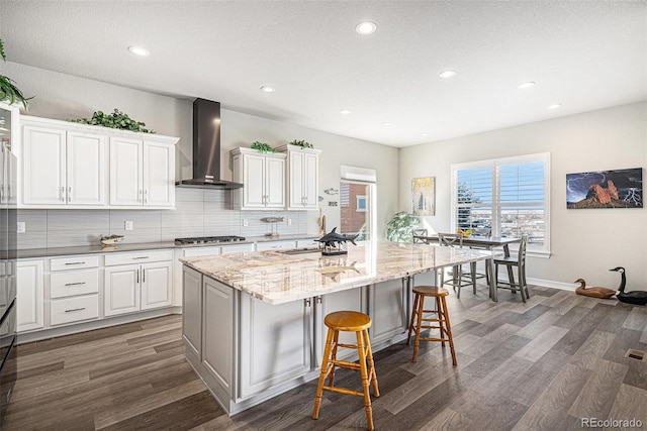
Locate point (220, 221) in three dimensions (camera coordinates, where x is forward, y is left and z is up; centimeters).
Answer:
(470, 153, -9)

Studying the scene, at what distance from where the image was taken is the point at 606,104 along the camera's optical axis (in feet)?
14.7

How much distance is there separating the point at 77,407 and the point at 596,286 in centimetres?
634

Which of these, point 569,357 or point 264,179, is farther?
point 264,179

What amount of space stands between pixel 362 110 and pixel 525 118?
272 centimetres

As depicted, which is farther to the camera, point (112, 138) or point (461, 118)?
point (461, 118)

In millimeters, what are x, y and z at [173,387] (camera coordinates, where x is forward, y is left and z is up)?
(2281, 1085, -1242)

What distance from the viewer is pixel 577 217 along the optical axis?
491cm

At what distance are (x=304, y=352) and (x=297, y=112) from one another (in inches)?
144

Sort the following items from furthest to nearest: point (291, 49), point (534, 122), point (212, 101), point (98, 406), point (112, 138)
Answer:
point (534, 122)
point (212, 101)
point (112, 138)
point (291, 49)
point (98, 406)

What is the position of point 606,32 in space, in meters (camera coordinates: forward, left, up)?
(2.67, -2.39, 1.55)

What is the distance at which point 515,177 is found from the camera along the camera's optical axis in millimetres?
5613

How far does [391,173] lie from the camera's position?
735 centimetres

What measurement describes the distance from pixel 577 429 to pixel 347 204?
5.00 m

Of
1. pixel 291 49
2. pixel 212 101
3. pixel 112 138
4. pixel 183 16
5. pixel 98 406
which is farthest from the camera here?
pixel 212 101

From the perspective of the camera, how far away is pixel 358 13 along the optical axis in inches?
95.2

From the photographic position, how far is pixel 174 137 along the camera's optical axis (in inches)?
156

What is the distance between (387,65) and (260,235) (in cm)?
314

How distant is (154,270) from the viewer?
3.65 m

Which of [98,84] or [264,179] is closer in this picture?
[98,84]

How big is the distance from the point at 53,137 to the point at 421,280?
13.3ft

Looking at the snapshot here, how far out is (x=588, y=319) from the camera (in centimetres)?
367

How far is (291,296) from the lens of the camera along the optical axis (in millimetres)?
1564
